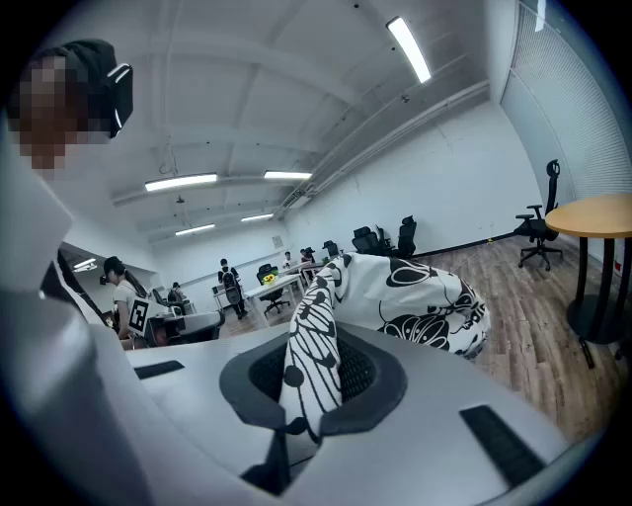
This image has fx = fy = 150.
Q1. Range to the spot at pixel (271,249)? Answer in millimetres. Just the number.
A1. 5596

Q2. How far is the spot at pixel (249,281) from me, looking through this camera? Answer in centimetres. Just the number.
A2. 511.0

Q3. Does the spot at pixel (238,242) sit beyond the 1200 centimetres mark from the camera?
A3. no

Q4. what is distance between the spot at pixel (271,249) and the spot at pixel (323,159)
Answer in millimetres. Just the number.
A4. 3636

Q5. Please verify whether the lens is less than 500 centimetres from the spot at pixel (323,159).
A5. yes

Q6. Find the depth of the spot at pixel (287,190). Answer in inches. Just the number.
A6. 200.0

